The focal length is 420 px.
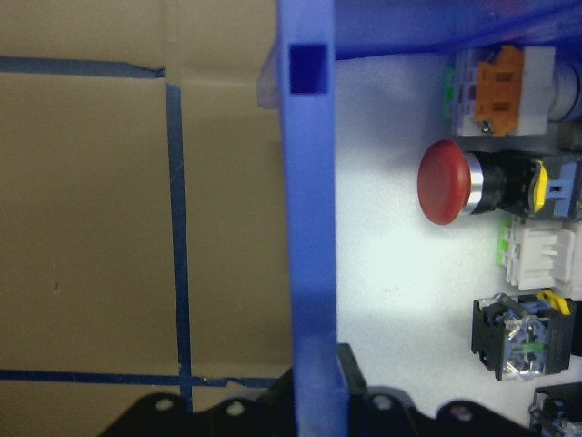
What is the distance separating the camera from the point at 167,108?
0.930 ft

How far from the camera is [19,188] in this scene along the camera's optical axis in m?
0.296

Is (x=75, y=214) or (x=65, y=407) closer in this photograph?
(x=75, y=214)

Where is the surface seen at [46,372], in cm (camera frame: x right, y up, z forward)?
(-20.0, -12.5, 33.9)

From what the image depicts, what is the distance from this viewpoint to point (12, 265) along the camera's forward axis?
1.022 feet

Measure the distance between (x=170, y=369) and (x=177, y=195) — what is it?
144 millimetres

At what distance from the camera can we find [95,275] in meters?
0.314

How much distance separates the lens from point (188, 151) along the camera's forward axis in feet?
0.954

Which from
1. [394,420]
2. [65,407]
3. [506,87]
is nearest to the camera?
[394,420]

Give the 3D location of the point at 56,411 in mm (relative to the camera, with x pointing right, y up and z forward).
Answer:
(-199, -162, 350)

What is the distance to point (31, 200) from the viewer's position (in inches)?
11.73

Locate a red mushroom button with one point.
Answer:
[446, 182]

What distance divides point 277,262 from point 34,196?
180 millimetres

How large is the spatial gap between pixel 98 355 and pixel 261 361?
12.9 cm

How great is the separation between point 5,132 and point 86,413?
233 millimetres

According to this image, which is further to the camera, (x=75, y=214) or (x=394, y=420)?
(x=75, y=214)

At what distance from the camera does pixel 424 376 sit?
11.20 inches

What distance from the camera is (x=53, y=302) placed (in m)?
0.320
